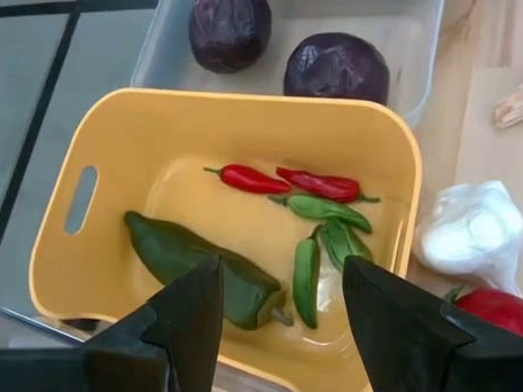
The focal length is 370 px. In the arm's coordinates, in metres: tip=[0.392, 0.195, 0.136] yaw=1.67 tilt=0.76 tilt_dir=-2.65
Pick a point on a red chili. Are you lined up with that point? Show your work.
Red chili: at (241, 177)
Where the gripper would land if lowered vertically: (340, 309)
Error right in the image ~ -0.060 m
Error up in the image ~ 0.091 m
Image right, in the arm's axes = (cos(yaw), sin(yaw)) = (cos(1.67), sin(1.67)) = (-0.099, 0.995)
Image up, in the arm's axes = (-sin(yaw), cos(yaw)) = (-0.995, -0.099)
Move = error right * image right + error up * image up = -0.060 * (-0.099, 0.995) + 0.091 * (-0.995, -0.099) = (-0.085, -0.069) m
Target = tip + move = (0.392, 0.195) + (-0.085, -0.069) = (0.307, 0.126) m
Distance to move = sqrt((-0.085)**2 + (-0.069)**2) = 0.109 m
Lined up (within 0.02 m)? 0.109 >= 0.02, so no
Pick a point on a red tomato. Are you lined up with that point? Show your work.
Red tomato: at (493, 305)
Where the gripper would land if lowered vertically: (340, 309)
Error right in the image ~ 0.072 m
Error up in the image ~ -0.004 m
Image right, in the arm's axes = (cos(yaw), sin(yaw)) = (cos(1.67), sin(1.67)) = (-0.099, 0.995)
Image up, in the arm's axes = (-sin(yaw), cos(yaw)) = (-0.995, -0.099)
Move = error right * image right + error up * image up = 0.072 * (-0.099, 0.995) + (-0.004) * (-0.995, -0.099) = (-0.003, 0.072) m
Target = tip + move = (0.392, 0.195) + (-0.003, 0.072) = (0.389, 0.267) m
Distance to move = sqrt((-0.003)**2 + 0.072**2) = 0.072 m
Lined up (within 0.02 m)? 0.072 >= 0.02, so no
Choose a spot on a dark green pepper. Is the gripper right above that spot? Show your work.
Dark green pepper: at (170, 248)
Where the gripper would land if lowered vertically: (340, 309)
Error right in the image ~ -0.105 m
Error up in the image ~ 0.041 m
Image right, in the arm's axes = (cos(yaw), sin(yaw)) = (cos(1.67), sin(1.67)) = (-0.099, 0.995)
Image up, in the arm's axes = (-sin(yaw), cos(yaw)) = (-0.995, -0.099)
Move = error right * image right + error up * image up = -0.105 * (-0.099, 0.995) + 0.041 * (-0.995, -0.099) = (-0.030, -0.109) m
Target = tip + move = (0.392, 0.195) + (-0.030, -0.109) = (0.362, 0.086) m
Distance to move = sqrt((-0.030)**2 + (-0.109)**2) = 0.113 m
Lined up (within 0.02 m)? 0.113 >= 0.02, so no
